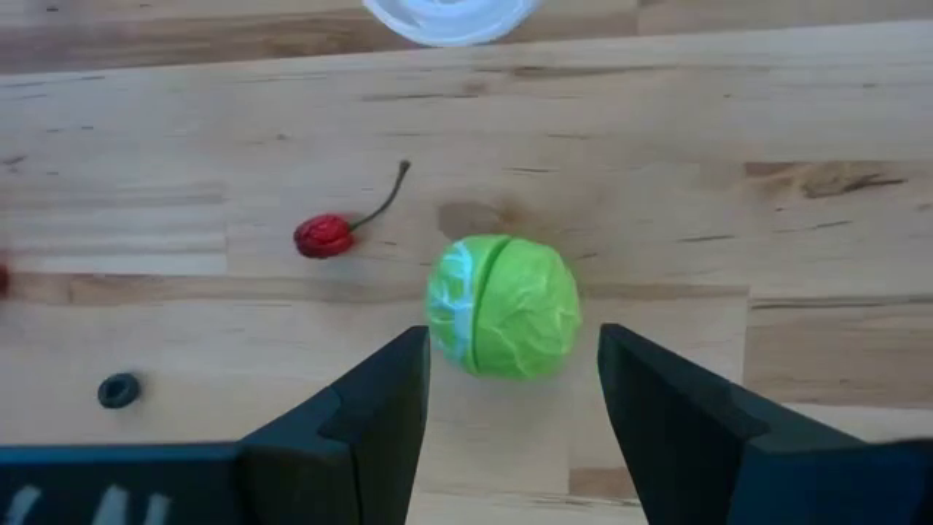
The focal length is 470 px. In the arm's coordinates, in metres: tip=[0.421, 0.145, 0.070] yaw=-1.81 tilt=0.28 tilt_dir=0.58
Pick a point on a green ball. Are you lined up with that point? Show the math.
Green ball: pixel (503, 304)
Going straight down, the gripper lands at: (530, 305)
Error right in the image ≈ -0.008 m
Error up in the image ≈ 0.001 m
Image right, in the arm's axes = (cos(yaw), sin(yaw)) = (cos(-1.81), sin(-1.81)) = (-0.237, -0.972)
Image up, in the arm's axes = (-sin(yaw), cos(yaw)) = (0.972, -0.237)
Move = error right * image right + error up * image up = -0.008 * (-0.237, -0.972) + 0.001 * (0.972, -0.237) = (0.003, 0.008) m
New position = tip + move = (0.421, 0.145) + (0.003, 0.008) = (0.424, 0.153) m
Distance to move = sqrt(0.003^2 + 0.008^2) = 0.009 m
Lined up (within 0.02 m)? 0.009 < 0.02, so yes
